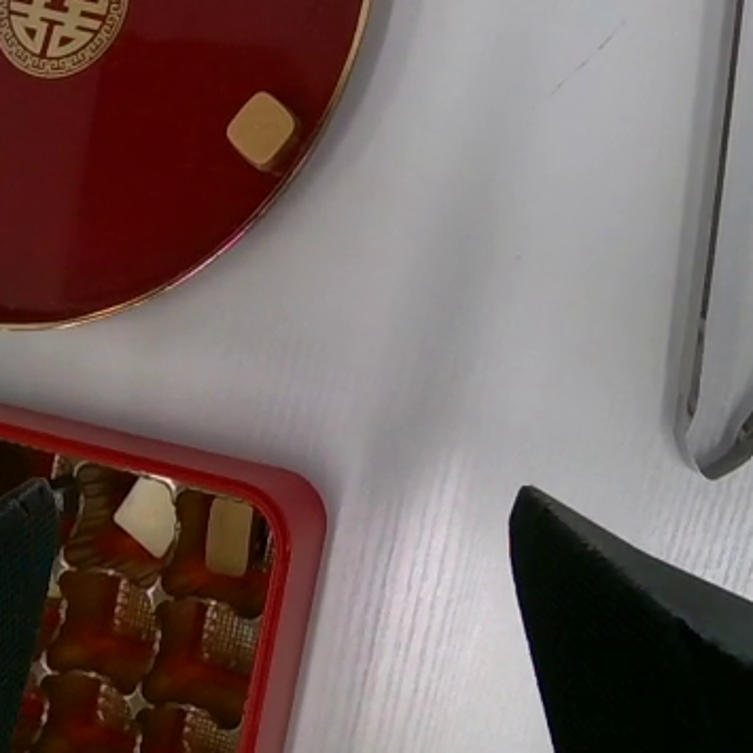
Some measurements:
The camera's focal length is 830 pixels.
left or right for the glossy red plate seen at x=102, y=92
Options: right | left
left
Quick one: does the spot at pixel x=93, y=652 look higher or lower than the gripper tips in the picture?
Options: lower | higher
lower
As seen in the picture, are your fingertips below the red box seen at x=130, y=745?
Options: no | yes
no
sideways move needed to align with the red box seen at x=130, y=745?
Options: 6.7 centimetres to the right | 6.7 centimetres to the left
6.7 centimetres to the left
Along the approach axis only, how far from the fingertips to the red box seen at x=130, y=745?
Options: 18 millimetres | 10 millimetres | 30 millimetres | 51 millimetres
30 millimetres
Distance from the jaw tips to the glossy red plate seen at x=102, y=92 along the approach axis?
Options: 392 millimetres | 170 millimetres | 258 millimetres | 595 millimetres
258 millimetres
